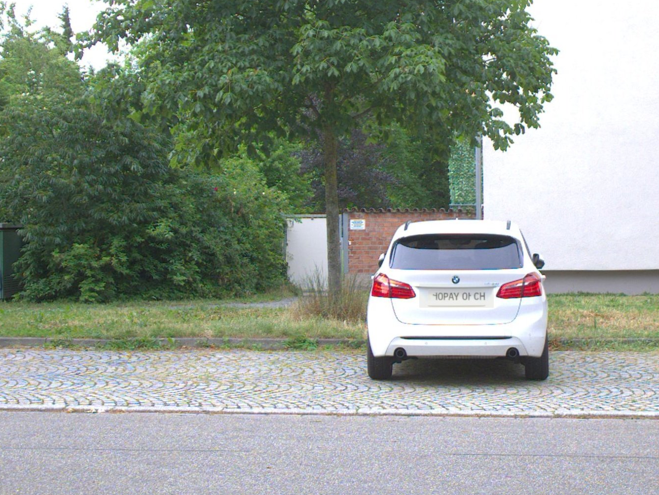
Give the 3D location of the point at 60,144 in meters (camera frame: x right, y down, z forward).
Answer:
(-4.56, -1.73, 28.67)

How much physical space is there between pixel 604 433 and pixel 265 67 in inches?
366

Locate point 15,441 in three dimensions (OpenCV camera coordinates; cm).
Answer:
(-211, 129, 1138)

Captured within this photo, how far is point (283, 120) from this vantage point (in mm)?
21562

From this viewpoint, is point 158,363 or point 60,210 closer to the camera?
point 158,363

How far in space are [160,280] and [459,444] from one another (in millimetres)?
19076

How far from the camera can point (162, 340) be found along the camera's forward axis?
20290mm

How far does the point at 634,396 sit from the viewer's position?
15.5m

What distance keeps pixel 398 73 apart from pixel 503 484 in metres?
11.3

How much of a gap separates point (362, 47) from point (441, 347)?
5.25m

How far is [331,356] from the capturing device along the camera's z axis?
746 inches

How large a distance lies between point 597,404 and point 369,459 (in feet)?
15.7

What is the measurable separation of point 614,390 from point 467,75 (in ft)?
21.8

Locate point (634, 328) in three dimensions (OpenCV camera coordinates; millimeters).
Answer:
(3894, 1021, 21571)

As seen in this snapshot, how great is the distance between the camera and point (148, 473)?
32.1 feet

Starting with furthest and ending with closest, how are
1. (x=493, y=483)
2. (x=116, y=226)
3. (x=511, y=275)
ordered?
(x=116, y=226), (x=511, y=275), (x=493, y=483)

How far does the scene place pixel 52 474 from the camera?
9.70 m

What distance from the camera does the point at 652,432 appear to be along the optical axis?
12.5 m

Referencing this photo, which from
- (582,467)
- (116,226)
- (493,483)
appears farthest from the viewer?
(116,226)

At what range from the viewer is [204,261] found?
30.0 meters

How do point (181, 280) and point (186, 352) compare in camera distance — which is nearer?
point (186, 352)

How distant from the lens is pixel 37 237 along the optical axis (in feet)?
92.5

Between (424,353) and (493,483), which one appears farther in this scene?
(424,353)
